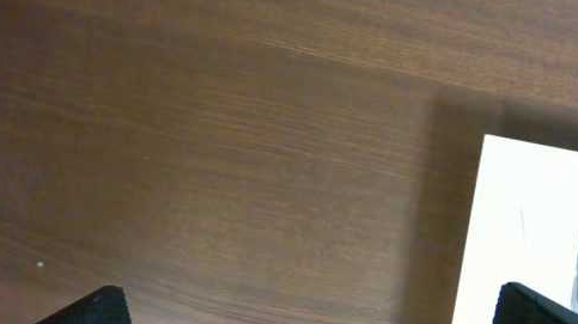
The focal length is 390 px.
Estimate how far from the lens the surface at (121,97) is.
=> Looks like 39.8 cm.
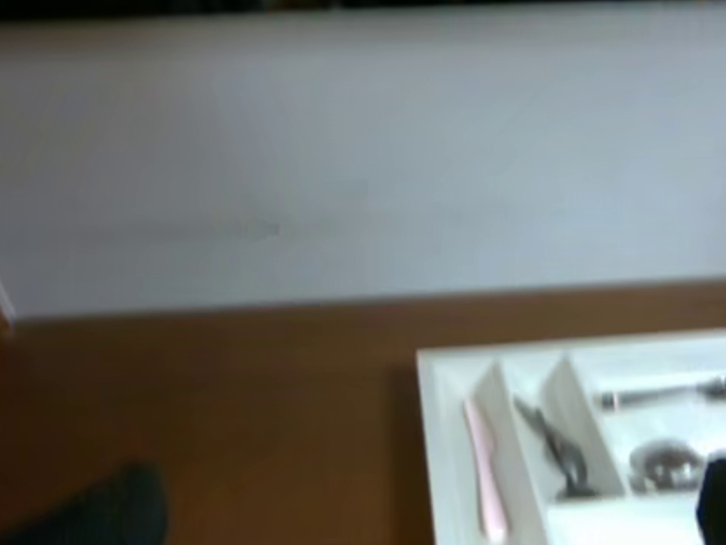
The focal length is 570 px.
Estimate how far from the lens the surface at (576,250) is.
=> Looks like 81.6 cm.
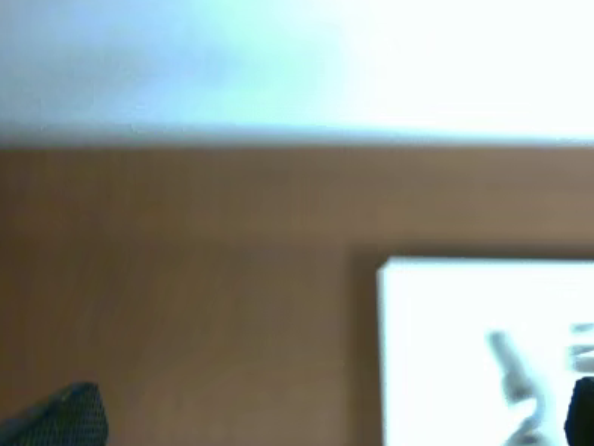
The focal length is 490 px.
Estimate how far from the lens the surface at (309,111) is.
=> Looks like 62.0 cm.
